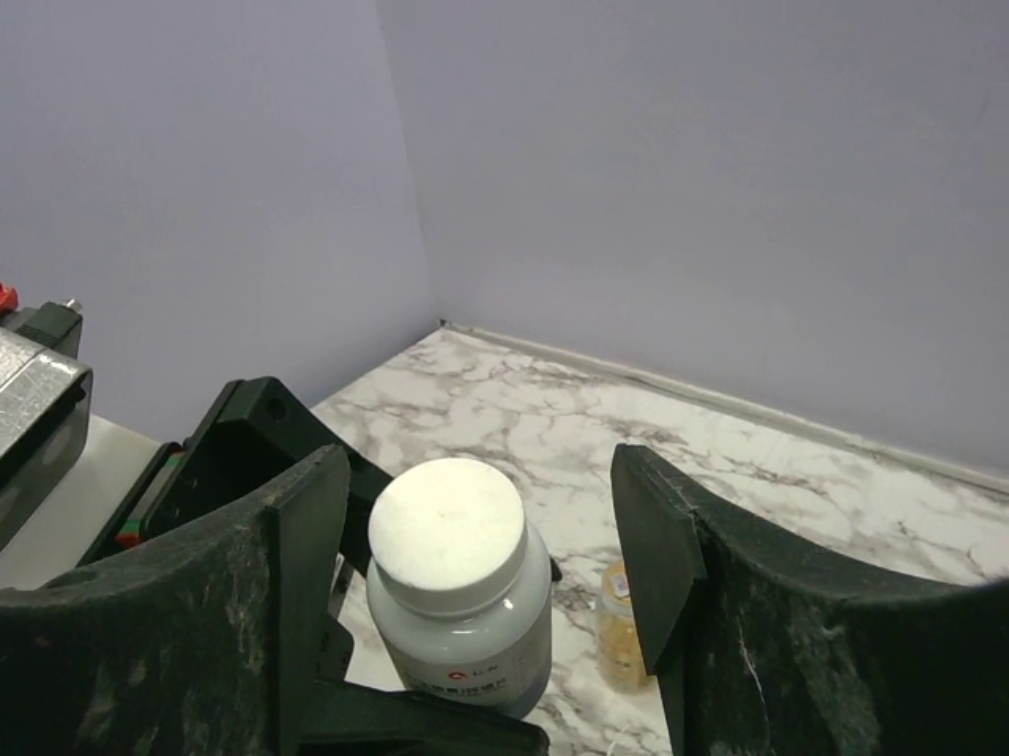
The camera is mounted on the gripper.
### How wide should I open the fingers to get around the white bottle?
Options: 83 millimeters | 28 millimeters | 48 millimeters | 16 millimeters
48 millimeters

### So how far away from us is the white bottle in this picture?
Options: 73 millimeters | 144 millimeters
144 millimeters

